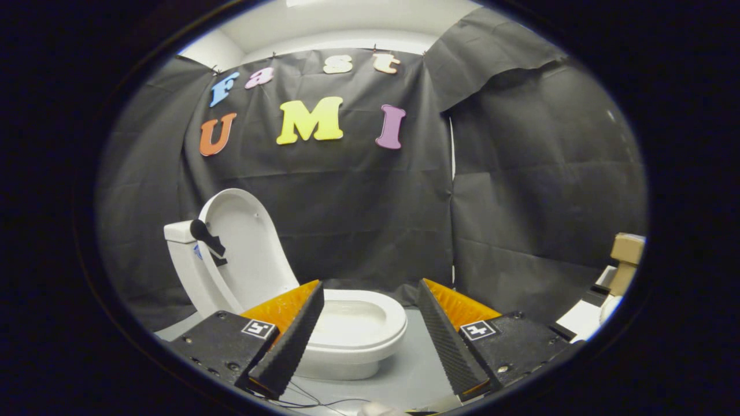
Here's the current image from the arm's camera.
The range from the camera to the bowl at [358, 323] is 52.2 cm.
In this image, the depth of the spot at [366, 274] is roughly 118.2 cm.
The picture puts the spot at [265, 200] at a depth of 100.5 cm.
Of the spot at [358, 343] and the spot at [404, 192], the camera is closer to the spot at [358, 343].
